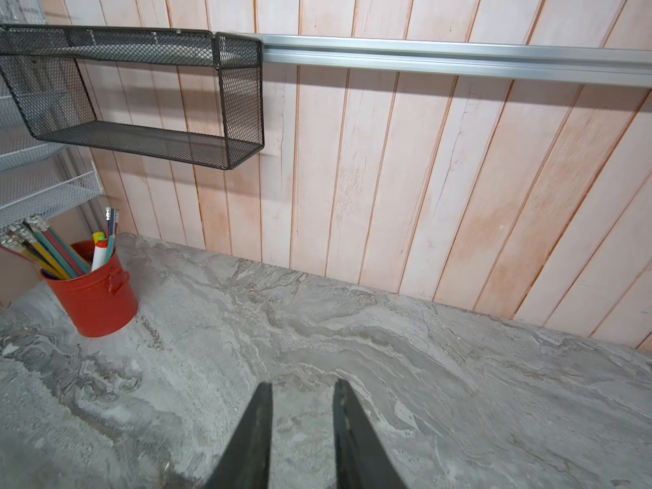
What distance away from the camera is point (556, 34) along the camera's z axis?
0.34m

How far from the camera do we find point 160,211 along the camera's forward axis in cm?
59.5

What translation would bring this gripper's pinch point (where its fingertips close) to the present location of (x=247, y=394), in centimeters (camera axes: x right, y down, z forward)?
(-10.4, 14.5, 28.0)

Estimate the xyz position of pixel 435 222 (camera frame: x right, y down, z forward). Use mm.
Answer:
(184, -36, 483)

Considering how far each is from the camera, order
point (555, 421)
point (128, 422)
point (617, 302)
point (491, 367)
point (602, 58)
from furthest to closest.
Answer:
1. point (617, 302)
2. point (491, 367)
3. point (555, 421)
4. point (128, 422)
5. point (602, 58)

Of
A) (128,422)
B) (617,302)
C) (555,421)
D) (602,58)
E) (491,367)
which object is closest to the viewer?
(602,58)

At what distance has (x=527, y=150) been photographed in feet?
1.33

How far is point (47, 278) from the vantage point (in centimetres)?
36.0

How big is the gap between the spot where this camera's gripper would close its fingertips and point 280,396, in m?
0.32

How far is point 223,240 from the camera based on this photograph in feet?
1.96

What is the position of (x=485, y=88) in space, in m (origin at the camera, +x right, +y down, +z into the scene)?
(0.210, -0.194, 0.379)

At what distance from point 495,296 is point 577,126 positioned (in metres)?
0.27

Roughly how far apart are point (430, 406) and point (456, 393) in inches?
1.92

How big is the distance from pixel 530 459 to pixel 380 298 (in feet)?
0.92

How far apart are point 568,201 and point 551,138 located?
9.6 cm

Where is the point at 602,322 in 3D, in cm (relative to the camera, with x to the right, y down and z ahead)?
(47.3, 12.5, 51.1)

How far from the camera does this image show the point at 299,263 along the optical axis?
1.920 feet

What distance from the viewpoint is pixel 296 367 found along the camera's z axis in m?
0.41

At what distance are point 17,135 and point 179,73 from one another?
1.009ft

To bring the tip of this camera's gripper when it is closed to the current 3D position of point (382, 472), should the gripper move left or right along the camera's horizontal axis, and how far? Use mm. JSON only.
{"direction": "right", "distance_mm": 19}

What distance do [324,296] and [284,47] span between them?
38.9 centimetres

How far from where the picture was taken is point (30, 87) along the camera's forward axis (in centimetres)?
36.9

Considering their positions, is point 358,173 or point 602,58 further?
point 358,173

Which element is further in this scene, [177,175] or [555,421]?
[177,175]

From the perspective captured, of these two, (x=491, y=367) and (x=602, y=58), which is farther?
(x=491, y=367)

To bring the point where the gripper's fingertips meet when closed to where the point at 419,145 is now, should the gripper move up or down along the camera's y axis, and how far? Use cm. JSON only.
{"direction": "up", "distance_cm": 19.2}

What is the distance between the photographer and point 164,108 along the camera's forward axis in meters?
0.48
